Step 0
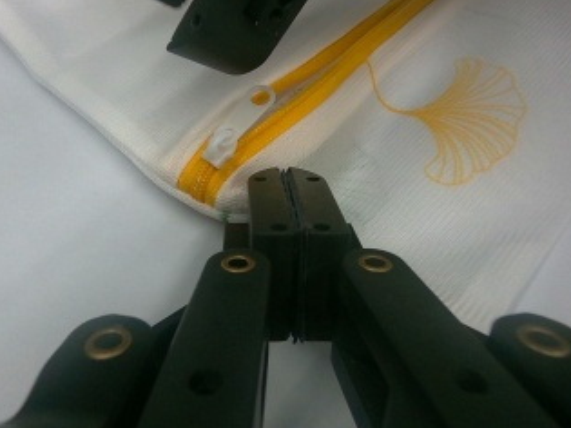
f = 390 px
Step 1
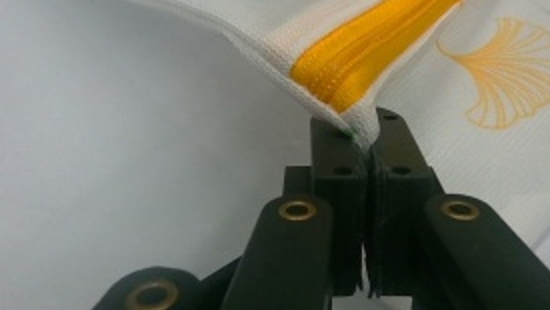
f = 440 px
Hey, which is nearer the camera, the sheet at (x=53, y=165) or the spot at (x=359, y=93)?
It looks like the spot at (x=359, y=93) is nearer.
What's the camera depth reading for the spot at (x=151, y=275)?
The depth is 67 millimetres.
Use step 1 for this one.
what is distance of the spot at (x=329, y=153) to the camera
Its depth is about 89 millimetres.
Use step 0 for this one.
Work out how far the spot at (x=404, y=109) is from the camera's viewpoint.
141 millimetres.
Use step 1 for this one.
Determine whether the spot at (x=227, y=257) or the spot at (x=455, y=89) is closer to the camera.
I'd say the spot at (x=227, y=257).
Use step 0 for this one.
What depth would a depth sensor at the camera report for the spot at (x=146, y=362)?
51 millimetres.
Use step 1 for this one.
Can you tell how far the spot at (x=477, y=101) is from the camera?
That's 141 millimetres.
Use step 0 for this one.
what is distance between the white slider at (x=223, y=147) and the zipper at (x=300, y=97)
36 millimetres or so.
